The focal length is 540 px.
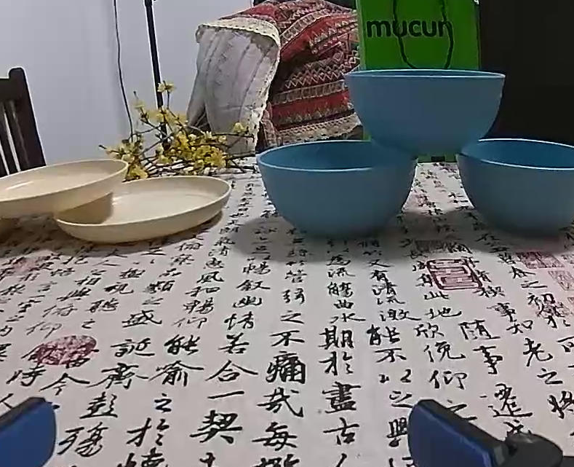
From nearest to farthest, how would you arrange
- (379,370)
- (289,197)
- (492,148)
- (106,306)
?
1. (379,370)
2. (106,306)
3. (289,197)
4. (492,148)

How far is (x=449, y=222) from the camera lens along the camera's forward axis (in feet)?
1.701

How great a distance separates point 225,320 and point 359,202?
160 mm

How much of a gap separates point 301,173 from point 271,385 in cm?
20.6

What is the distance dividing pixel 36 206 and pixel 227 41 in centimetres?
92.5

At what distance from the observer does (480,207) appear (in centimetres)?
48.1

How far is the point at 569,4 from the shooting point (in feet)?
2.010

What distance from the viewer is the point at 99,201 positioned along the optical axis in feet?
1.945

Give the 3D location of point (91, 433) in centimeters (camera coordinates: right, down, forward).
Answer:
(-9.7, 9.9, 24.4)

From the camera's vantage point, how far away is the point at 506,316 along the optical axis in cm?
33.3

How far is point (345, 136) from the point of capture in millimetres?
1332

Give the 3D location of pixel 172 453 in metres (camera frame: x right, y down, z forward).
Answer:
(-0.052, 0.100, 0.229)

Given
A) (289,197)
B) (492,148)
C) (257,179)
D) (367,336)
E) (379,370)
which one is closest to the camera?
(379,370)

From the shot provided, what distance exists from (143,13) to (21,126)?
801 millimetres

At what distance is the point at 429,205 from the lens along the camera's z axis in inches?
22.77

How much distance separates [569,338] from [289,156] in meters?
0.334

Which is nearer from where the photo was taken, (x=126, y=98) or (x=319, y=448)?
(x=319, y=448)

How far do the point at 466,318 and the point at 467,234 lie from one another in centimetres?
16.2

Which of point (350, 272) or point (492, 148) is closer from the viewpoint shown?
point (350, 272)

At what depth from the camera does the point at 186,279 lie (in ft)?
1.388

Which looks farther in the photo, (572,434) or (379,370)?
(379,370)

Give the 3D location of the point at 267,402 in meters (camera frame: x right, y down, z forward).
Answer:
(-0.009, 0.086, 0.266)

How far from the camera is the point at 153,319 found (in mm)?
359
